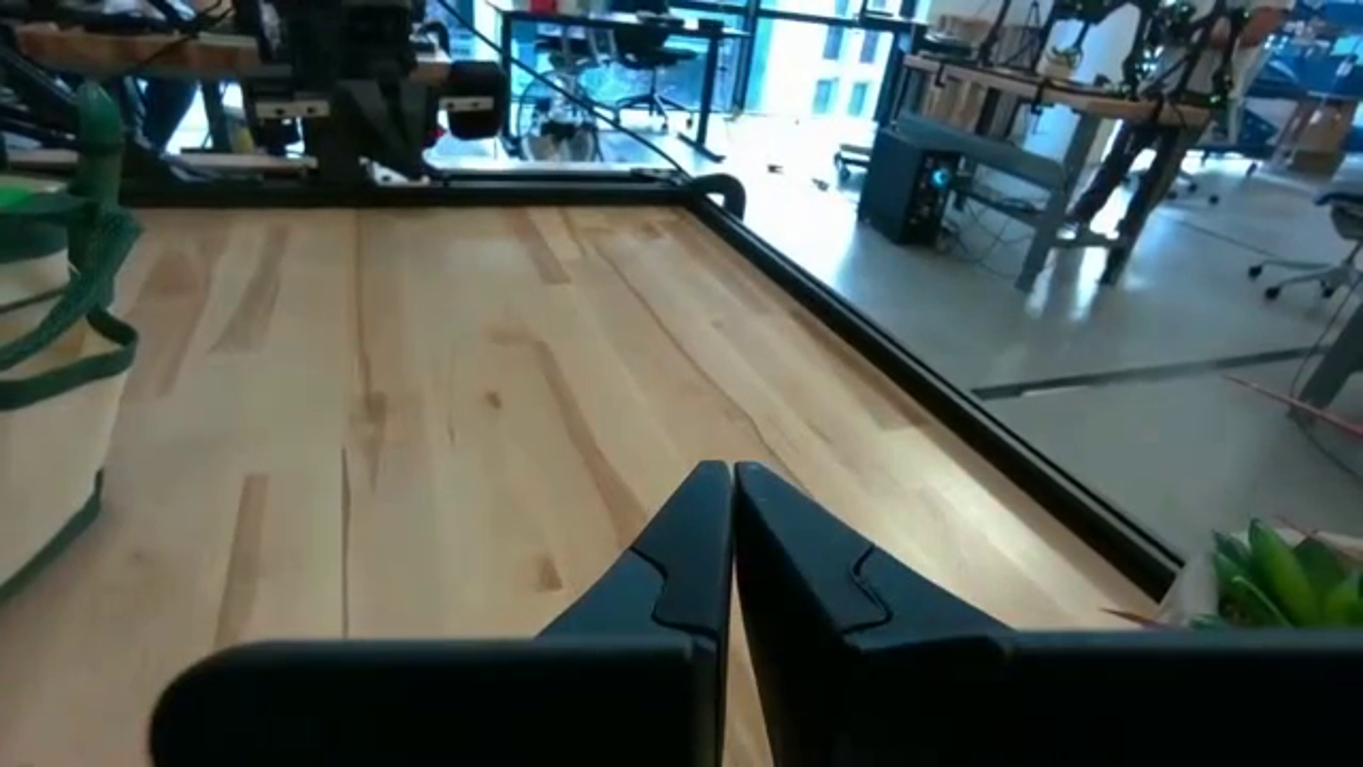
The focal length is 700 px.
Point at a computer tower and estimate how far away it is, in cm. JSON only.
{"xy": [910, 171], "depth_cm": 338.2}
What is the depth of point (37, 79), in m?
0.546
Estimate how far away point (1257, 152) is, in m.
5.154
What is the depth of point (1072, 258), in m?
3.650
